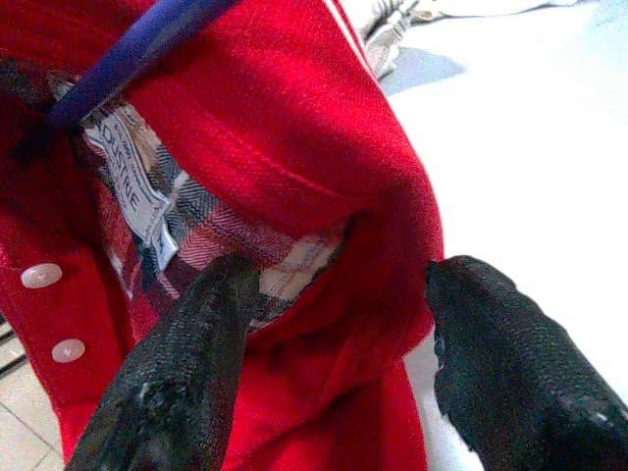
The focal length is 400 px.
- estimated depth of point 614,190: 8.3 in
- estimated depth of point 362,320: 5.1 in
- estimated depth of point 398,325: 4.8 in
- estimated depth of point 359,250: 4.4 in
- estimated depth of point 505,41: 15.6 in
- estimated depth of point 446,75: 14.1 in
